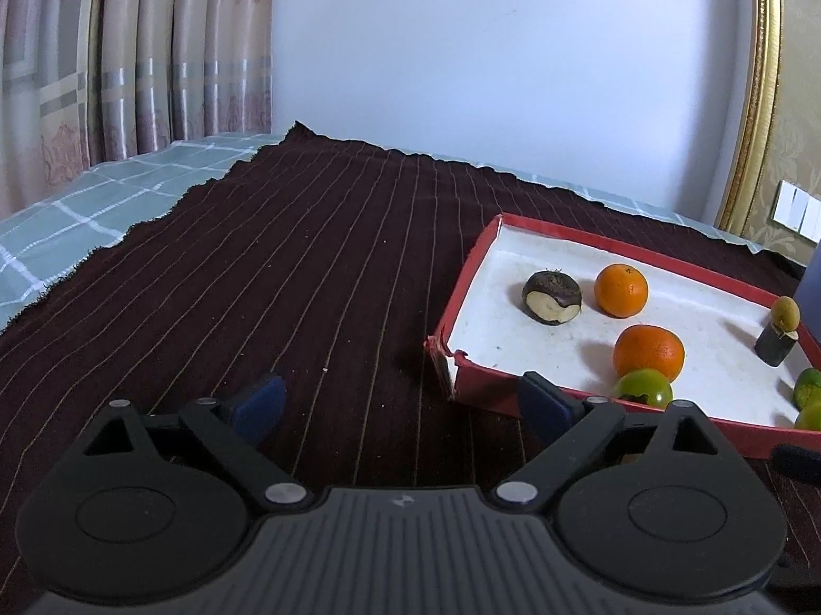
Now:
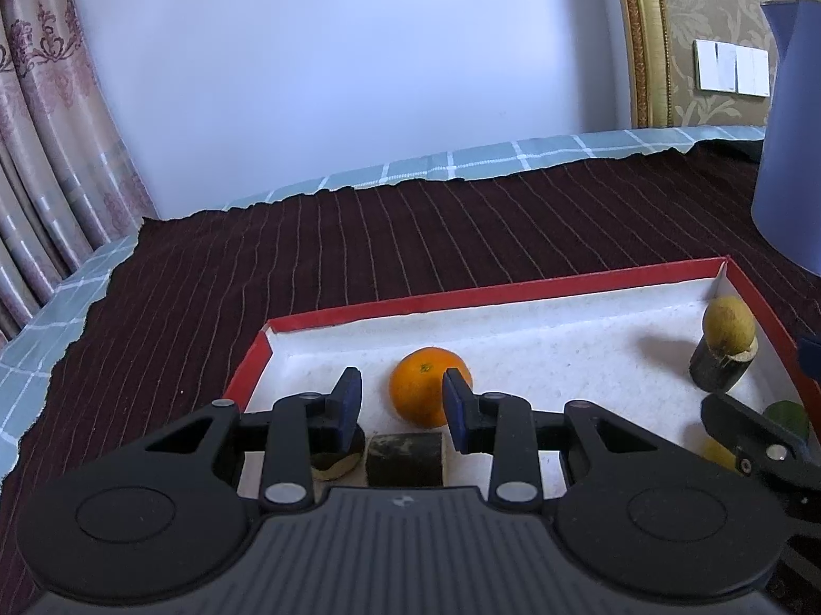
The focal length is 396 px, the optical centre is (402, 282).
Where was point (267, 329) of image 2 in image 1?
[499, 218]
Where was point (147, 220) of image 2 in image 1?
[299, 125]
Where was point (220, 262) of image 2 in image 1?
[398, 178]
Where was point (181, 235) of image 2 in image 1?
[340, 148]
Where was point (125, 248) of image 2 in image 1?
[265, 139]
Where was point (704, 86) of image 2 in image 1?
[776, 218]
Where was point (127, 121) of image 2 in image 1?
[284, 42]
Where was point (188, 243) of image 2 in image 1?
[353, 156]
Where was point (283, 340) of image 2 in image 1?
[503, 234]
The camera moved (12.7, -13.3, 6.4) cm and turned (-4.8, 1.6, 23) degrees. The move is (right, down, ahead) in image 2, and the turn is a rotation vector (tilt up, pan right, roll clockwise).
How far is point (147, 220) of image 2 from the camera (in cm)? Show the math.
Match in image 1: (299, 125)
Lens distortion: too large to triangulate
Estimated depth ≈ 57.6 cm
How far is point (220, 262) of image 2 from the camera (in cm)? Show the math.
Match in image 1: (398, 178)
Lens distortion: too large to triangulate
Estimated depth ≈ 41.2 cm
